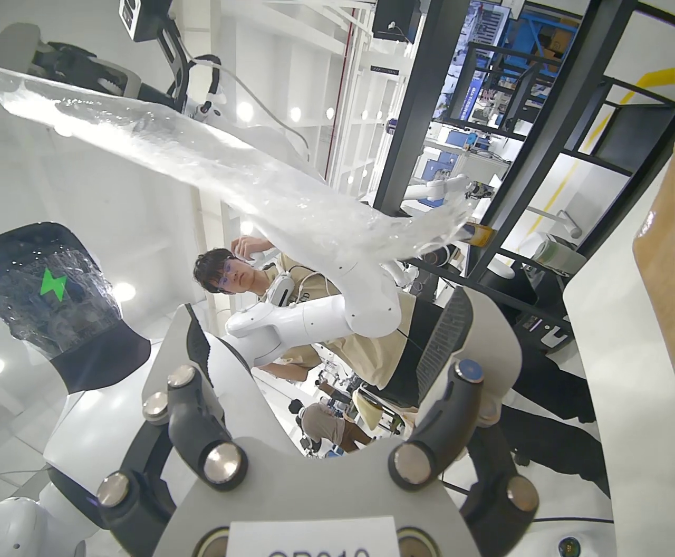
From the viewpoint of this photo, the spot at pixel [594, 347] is 356 millimetres away.
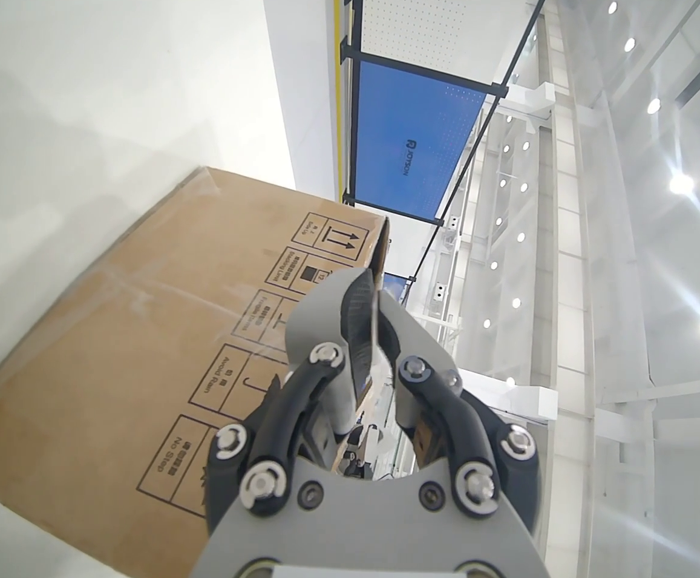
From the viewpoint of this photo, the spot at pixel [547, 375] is 7851 millimetres away.
